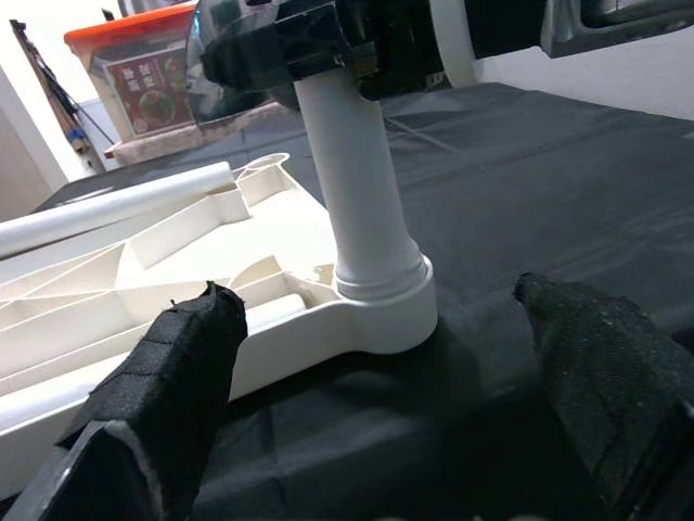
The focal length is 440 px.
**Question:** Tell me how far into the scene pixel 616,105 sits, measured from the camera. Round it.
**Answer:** approximately 21 inches

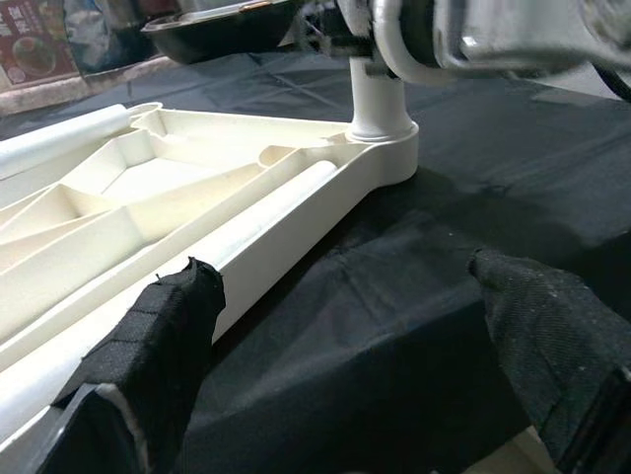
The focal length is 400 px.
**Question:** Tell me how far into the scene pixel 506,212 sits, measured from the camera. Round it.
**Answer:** approximately 9 inches

